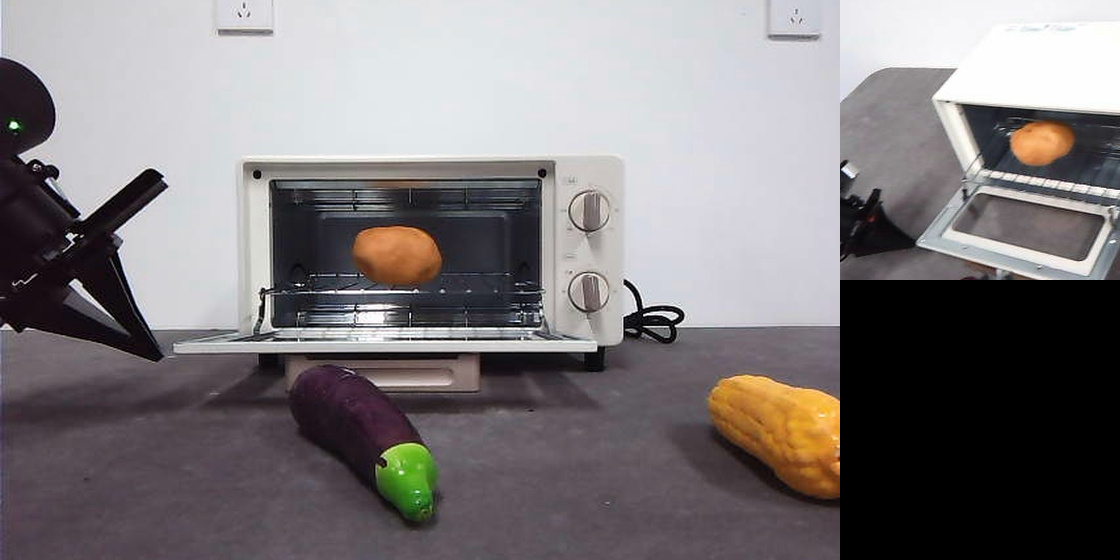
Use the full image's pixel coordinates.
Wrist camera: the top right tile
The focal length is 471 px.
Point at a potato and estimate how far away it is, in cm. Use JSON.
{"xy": [1042, 141], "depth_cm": 66.1}
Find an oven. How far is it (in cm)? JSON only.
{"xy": [1097, 54], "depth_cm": 64.2}
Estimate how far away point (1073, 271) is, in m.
0.603
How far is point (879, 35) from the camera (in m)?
1.165
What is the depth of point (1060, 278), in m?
0.600
